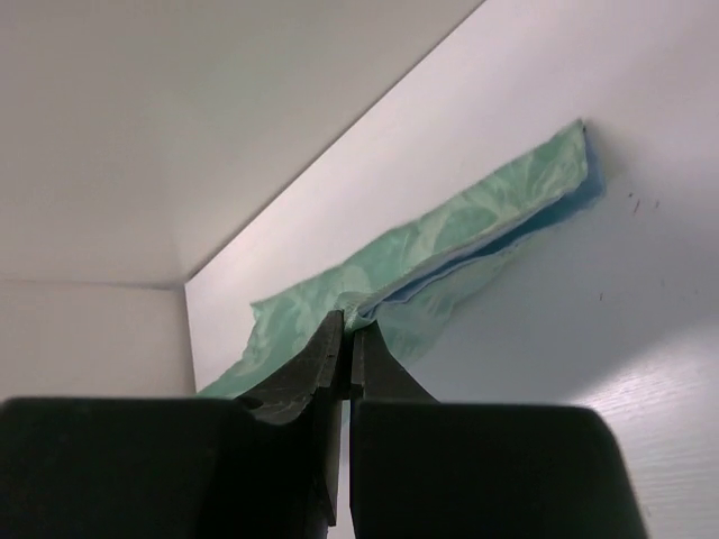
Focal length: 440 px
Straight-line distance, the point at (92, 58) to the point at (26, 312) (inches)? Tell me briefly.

I'd say 20.9 in.

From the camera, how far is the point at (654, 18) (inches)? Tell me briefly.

Close to 14.7 in.

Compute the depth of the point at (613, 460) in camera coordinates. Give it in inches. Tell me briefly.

Estimated at 1.2 in.

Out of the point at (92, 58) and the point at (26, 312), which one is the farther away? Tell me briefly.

I'd go with the point at (26, 312).

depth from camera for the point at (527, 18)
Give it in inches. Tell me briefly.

Looks like 18.0 in.

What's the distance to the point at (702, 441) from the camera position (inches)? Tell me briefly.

Roughly 12.2 in.

